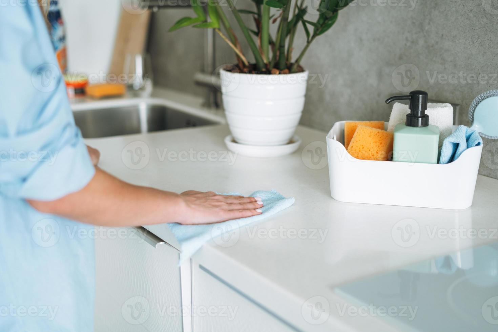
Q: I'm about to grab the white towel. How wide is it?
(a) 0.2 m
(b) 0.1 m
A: b
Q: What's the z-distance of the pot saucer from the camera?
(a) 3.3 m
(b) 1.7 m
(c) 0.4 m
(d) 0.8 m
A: b
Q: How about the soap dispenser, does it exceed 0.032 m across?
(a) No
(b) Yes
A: b
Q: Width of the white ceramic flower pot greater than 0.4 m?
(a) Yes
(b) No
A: b
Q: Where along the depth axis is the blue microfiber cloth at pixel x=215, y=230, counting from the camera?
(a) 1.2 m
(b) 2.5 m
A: a
